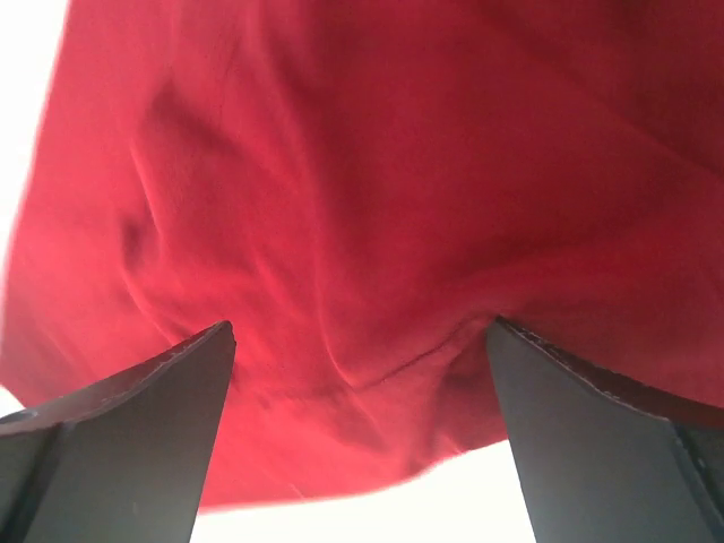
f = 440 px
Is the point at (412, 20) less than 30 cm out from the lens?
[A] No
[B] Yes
B
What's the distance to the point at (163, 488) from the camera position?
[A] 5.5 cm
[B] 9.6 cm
B
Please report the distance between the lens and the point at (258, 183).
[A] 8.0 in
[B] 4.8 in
A
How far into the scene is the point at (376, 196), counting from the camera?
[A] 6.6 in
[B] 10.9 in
A
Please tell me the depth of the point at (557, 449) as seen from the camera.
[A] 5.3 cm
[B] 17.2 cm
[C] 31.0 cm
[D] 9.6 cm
D
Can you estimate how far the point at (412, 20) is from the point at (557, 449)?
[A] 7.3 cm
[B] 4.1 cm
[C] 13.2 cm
C
